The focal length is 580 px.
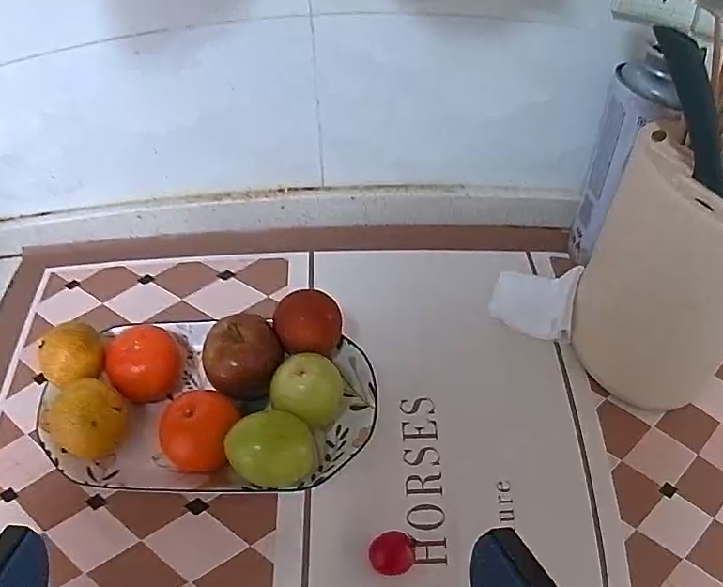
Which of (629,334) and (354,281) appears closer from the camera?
(629,334)

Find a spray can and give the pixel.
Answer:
(623, 148)

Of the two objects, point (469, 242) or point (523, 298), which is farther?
point (469, 242)

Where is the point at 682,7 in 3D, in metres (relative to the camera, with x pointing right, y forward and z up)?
(0.307, 0.433, 0.271)

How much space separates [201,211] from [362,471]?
0.32m

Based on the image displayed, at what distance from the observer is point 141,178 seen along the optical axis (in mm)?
558

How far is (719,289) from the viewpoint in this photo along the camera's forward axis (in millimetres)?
368

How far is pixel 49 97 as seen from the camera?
0.47 metres

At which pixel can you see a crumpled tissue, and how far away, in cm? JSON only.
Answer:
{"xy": [539, 305], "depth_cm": 53.6}

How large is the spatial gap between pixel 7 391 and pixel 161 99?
311mm

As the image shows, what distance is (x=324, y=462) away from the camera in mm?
415

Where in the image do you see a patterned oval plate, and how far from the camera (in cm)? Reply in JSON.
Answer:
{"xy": [360, 394], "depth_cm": 45.3}

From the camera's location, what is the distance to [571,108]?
52.8 cm

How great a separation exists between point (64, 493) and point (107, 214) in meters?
0.30

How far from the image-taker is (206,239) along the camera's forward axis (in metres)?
0.60

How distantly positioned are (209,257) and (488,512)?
1.205ft

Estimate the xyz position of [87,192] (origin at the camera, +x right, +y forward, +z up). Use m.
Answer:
(-0.284, 0.562, 0.115)

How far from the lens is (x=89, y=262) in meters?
0.58

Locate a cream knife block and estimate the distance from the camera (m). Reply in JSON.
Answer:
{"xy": [683, 290], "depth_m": 0.383}

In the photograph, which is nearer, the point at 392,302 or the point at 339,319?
the point at 339,319

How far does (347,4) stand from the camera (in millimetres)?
445
